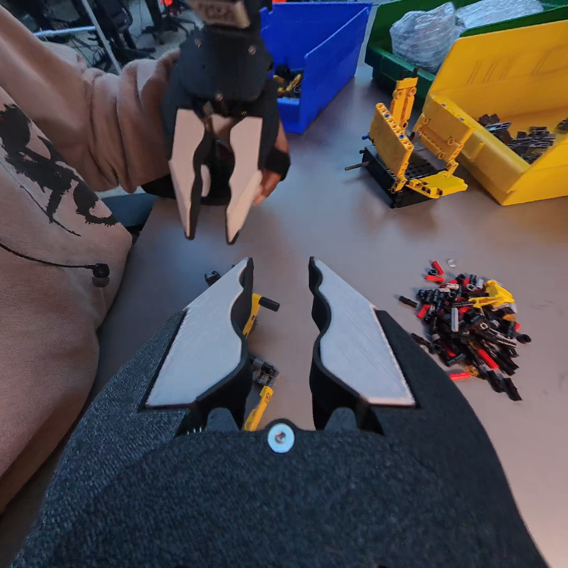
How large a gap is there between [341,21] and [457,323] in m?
0.612

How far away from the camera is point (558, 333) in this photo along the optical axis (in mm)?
199

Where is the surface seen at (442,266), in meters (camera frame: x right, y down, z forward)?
(0.162, -0.018, 0.244)

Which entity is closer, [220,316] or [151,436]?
[151,436]

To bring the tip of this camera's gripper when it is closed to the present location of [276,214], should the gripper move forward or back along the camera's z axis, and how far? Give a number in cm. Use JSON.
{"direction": "forward", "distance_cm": 15.5}

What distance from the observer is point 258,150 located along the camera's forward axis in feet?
0.648

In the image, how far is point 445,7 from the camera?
336 millimetres

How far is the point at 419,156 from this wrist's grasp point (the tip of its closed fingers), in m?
0.275

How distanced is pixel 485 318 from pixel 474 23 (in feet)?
1.685

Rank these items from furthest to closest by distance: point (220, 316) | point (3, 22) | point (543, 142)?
point (543, 142) > point (3, 22) > point (220, 316)

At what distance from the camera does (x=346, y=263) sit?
25.7cm

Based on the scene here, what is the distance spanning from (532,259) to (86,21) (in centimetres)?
412.9

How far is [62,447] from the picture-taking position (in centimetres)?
18.4

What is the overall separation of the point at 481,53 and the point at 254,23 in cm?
32.1

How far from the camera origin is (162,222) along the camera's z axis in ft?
1.042

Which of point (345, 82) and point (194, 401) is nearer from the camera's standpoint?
point (194, 401)

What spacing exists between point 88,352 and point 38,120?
25.2 centimetres

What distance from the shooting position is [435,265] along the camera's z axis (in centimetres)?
24.0

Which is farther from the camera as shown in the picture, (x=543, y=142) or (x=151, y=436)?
(x=543, y=142)

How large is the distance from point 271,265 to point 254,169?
100 millimetres

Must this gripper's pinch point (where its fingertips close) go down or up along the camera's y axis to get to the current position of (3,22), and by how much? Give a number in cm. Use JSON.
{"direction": "up", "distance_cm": 22.7}

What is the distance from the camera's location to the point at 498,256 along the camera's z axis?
24.4cm

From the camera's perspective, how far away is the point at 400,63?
1.336ft

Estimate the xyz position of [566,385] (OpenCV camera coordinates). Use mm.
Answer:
(211, 76, 178)

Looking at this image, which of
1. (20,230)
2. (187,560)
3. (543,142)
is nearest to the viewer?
(187,560)

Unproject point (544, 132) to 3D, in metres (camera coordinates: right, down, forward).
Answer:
(0.354, -0.206, 0.324)

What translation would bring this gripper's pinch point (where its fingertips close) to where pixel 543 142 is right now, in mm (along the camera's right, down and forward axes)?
(337, -170, 157)
